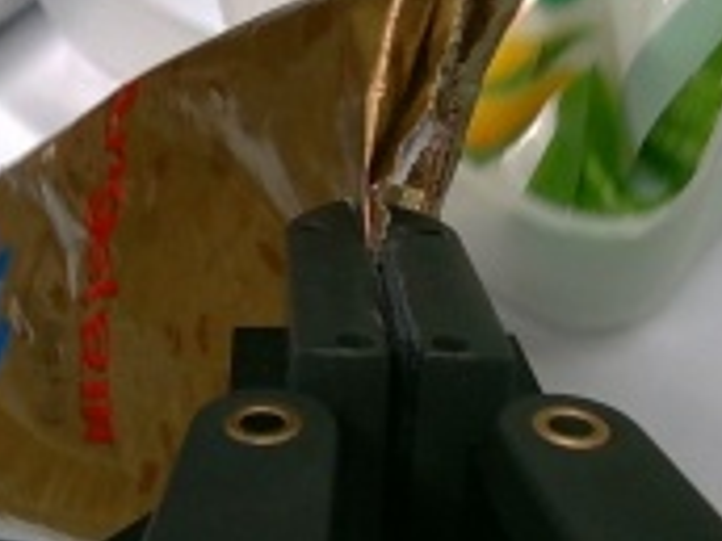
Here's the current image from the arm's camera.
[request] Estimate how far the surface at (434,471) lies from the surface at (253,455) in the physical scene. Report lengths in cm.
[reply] 2 cm
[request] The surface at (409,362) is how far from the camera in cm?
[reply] 8 cm
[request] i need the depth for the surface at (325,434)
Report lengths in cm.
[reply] 7 cm
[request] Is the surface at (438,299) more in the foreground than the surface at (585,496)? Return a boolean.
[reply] false
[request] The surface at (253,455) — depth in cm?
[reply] 7 cm
